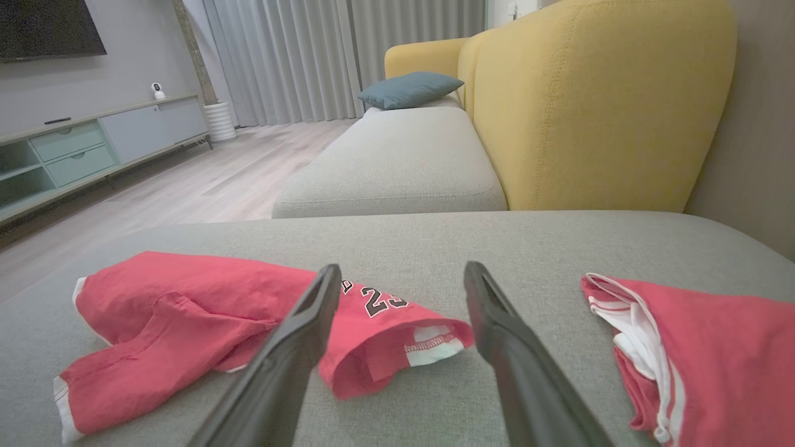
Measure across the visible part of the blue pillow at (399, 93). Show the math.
Actual span ≈ 53.5 cm
Edge pixels: (365, 102), (457, 78)
Apparent span = √((457 − 365)² + (102 − 78)²) = 95 px
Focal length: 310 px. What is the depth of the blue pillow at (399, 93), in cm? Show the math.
Depth = focal length × actual span / apparent span = 310 × 53.5 / 95 = 174.6 cm
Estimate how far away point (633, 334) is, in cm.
22.9
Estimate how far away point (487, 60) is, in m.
1.081
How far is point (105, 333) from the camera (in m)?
0.276
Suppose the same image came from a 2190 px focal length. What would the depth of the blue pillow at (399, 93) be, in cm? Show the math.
Depth = focal length × actual span / apparent span = 2190 × 53.5 / 95 = 1233.3 cm
